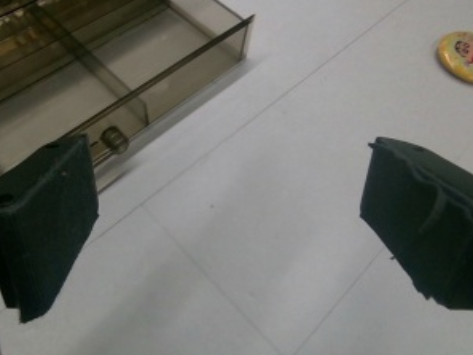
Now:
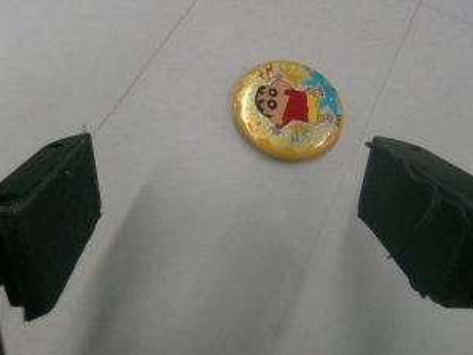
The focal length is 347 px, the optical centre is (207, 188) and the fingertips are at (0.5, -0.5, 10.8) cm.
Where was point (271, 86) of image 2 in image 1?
[466, 42]
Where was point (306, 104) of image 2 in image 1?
out of view
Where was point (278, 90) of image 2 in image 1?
[470, 45]
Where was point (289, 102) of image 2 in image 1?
out of view
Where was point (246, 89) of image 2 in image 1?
[448, 40]
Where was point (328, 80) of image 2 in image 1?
out of view
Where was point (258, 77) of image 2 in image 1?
[457, 36]
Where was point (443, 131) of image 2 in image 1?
out of view
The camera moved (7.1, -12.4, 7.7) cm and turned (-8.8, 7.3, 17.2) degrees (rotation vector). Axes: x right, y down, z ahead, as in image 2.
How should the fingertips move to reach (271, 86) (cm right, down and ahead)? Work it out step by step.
Same point in image 1: (466, 42)
Lens distortion: small
With the camera's turn undone = (466, 42) rotated by (8.8, -7.3, -17.2) degrees = (362, -78)
Parallax in y = -78 − 86 = -164 px
Pixels from centre = -78 − 188 = -266 px
Depth = (focal length × move down − pixels from centre × move ahead) ÷ parallax = (347 × (-12.4) − (-266) × 7.7) ÷ (-164) = (-4302.8 − (-2048.2)) ÷ (-164) = -2254.6 ÷ (-164) = 13.7 cm
Right of the camera = (x − centre x) × depth ÷ focal length = (271 − 207) × 13.7 ÷ 347 = 2.5 cm
Down from the camera = (y − centre y) × depth ÷ focal length = (86 − 188) × 13.7 ÷ 347 = -4.0 cm
From the fingertips = (right, down, depth) − fingertips = (2.5, -4.0, 13.7) − (0.5, -0.5, 10.8) = (2.0, -3.5, 2.9) cm
If I closed now, would that point be between the fingertips? no
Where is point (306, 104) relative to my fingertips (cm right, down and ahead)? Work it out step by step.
Same point in image 1: out of view, so can't triangulate
Estimated depth ≈ 13.4 cm
Right of the camera = (x − centre x) × depth ÷ focal length = (306 − 207) × 13.4 ÷ 347 = 3.8 cm
Down from the camera = (y − centre y) × depth ÷ focal length = (104 − 188) × 13.4 ÷ 347 = -3.2 cm
From the fingertips = (right, down, depth) − fingertips = (3.8, -3.2, 13.4) − (0.5, -0.5, 10.8) = (3.3, -2.7, 2.6) cm
If I closed now, would that point be between the fingertips? no
